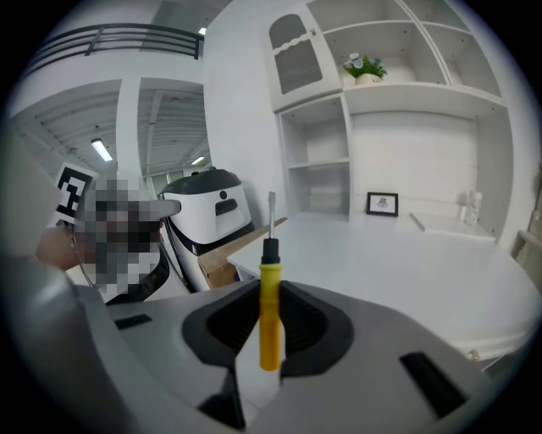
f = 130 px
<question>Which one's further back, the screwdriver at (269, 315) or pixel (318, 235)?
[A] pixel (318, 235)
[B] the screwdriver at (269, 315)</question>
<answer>A</answer>
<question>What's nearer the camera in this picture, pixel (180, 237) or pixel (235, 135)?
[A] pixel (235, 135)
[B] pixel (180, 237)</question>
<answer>B</answer>
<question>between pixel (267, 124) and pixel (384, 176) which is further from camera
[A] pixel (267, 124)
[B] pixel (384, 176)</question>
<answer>A</answer>
